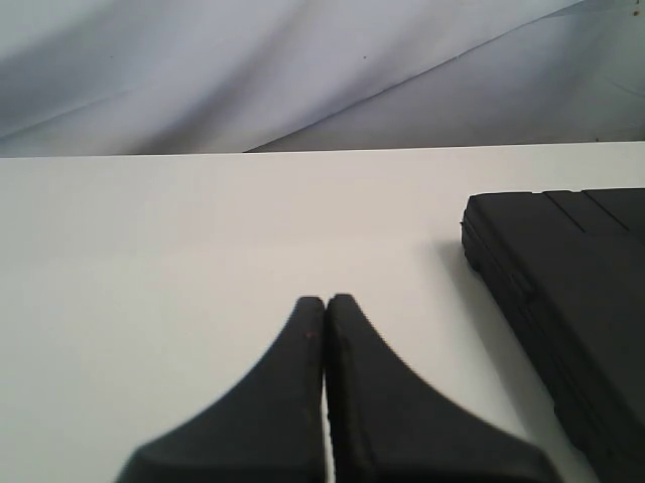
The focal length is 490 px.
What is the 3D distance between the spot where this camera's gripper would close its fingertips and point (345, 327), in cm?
2.4

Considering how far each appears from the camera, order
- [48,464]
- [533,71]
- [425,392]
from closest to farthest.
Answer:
[425,392] → [48,464] → [533,71]

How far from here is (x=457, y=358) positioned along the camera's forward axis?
0.37 m

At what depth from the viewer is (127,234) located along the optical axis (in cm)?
51.0

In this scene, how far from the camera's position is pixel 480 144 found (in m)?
1.05

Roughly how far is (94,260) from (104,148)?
0.55 m

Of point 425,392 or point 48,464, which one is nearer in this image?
point 425,392

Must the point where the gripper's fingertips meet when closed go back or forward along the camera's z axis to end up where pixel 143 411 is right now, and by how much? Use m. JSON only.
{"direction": "forward", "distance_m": 0.208}

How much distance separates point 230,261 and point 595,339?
0.999 feet

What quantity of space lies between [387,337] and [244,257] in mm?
164

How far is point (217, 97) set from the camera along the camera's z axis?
0.93 meters

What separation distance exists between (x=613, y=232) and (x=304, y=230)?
0.28 meters

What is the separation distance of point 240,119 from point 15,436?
0.72m

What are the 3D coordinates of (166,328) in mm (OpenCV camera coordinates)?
(-121, 86, 393)

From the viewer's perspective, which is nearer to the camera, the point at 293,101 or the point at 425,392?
the point at 425,392

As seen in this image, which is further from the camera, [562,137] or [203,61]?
[562,137]

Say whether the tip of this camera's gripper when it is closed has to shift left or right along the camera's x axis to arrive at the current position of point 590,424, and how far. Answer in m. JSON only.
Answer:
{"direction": "right", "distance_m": 0.152}

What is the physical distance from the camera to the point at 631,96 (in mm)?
1024

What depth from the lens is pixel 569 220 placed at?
16.53 inches

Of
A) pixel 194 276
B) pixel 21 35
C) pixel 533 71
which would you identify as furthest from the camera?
pixel 533 71

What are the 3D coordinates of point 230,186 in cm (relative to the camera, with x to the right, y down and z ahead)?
(-11.0, -4.0, 60.3)

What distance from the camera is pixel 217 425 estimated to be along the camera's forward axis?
0.06 metres

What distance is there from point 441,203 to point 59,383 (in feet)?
1.34

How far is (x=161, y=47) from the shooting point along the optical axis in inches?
34.25

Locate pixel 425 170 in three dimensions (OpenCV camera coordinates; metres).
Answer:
(0.136, -0.063, 0.641)

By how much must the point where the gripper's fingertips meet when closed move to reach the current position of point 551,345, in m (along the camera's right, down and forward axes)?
(0.148, 0.050, 0.205)

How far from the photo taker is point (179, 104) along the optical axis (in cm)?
92.4
